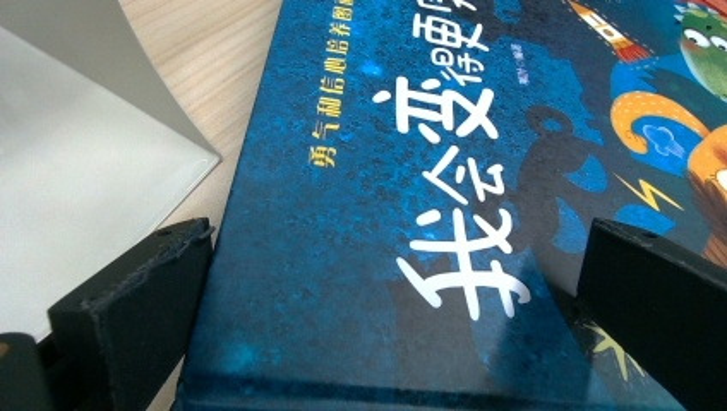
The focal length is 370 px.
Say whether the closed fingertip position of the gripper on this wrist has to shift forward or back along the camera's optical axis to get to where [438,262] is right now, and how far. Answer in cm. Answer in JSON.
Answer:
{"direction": "back", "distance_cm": 2.5}

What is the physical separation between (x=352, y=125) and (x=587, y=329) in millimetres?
78

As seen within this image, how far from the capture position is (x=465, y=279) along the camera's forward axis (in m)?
0.087

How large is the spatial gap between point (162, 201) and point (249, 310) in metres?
0.074

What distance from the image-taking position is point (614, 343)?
0.084m

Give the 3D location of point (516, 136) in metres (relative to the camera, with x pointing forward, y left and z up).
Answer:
(0.114, -0.047, 0.021)

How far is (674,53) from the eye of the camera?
16.3 centimetres

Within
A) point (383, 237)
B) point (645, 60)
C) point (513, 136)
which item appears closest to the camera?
point (383, 237)

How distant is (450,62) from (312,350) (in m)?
0.107

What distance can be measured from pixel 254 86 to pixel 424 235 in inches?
4.44

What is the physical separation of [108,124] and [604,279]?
166mm

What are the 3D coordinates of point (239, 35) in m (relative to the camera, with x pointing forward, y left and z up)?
(0.176, 0.059, 0.082)

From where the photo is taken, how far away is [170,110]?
0.437 ft

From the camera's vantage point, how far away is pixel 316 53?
12.4 cm

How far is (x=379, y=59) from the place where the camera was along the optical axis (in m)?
0.127

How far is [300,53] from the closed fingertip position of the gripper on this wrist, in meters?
0.066

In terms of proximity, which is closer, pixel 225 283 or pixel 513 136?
pixel 225 283

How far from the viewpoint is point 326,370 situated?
0.073 meters

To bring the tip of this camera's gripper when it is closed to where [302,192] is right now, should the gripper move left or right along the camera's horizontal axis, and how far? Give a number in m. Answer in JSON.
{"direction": "left", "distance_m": 0.025}

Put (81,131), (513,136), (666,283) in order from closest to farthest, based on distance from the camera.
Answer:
(666,283) → (513,136) → (81,131)

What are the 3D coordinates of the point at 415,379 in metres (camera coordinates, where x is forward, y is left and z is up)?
(0.075, -0.010, -0.035)

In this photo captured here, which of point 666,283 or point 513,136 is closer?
point 666,283

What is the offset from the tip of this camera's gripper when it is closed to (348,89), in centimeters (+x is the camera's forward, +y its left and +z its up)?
(0.2, 1.4, 4.3)

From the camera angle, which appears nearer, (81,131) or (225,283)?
(225,283)

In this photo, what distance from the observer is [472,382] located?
7.6cm

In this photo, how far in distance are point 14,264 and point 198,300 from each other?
0.259 feet

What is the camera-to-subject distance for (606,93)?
0.137 m
